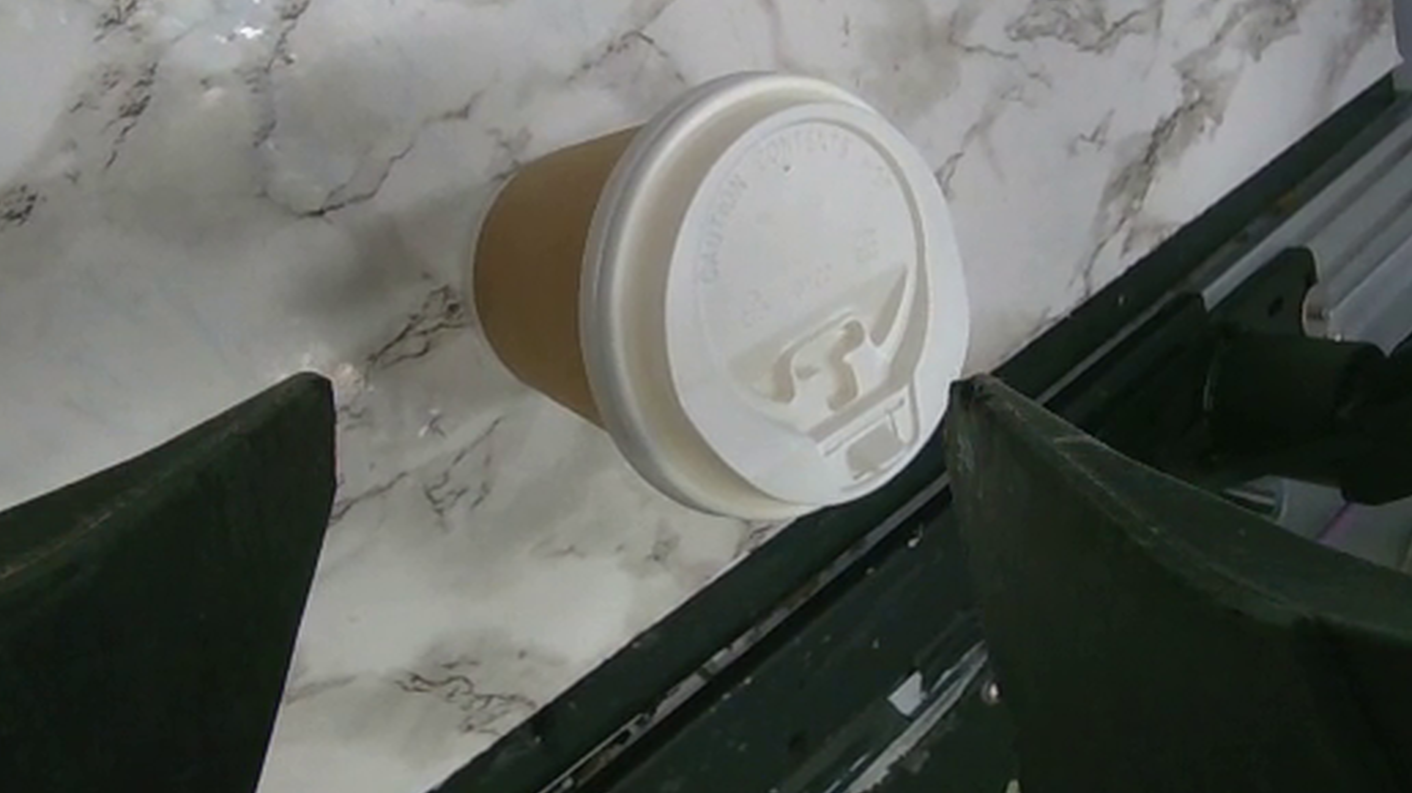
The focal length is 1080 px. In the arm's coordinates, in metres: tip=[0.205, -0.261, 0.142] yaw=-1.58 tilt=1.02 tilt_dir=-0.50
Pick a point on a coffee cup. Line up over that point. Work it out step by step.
Coffee cup: pixel (537, 296)
Where the gripper would land: (332, 338)
Gap right in the image ~ 0.026 m
Gap up in the image ~ 0.011 m
Image right, in the arm's axes = (cos(yaw), sin(yaw)) = (cos(-1.58), sin(-1.58)) = (-0.009, -1.000)
Image up, in the arm's axes = (-sin(yaw), cos(yaw)) = (1.000, -0.009)
Move = gap right * image right + gap up * image up = 0.026 * (-0.009, -1.000) + 0.011 * (1.000, -0.009) = (0.011, -0.026) m
Target = tip + move = (0.205, -0.261) + (0.011, -0.026) = (0.216, -0.287) m
Distance to move = sqrt(0.011**2 + (-0.026)**2) = 0.028 m
Lined up before the move (within 0.02 m)? 0.028 >= 0.02, so no
